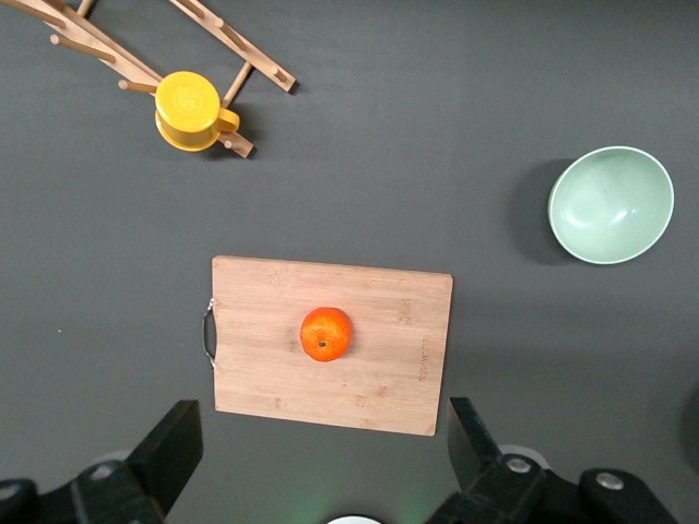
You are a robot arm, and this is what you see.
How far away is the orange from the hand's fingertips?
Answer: That's about 37.4 cm.
